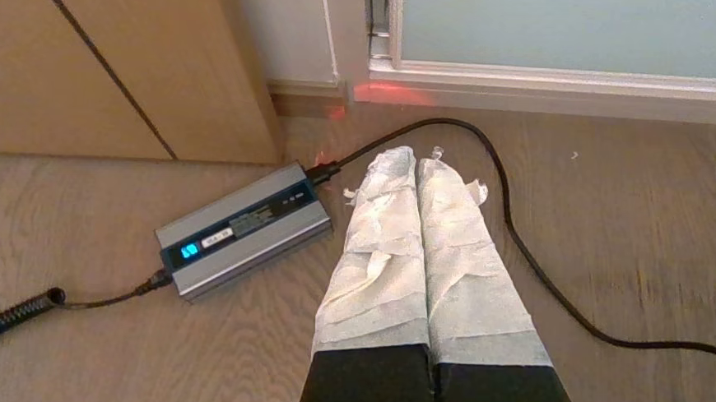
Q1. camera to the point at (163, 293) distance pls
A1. approx. 30.4 inches

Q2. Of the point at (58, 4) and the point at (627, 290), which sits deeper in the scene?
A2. the point at (627, 290)

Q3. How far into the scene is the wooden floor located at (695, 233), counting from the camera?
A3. approx. 30.2 inches

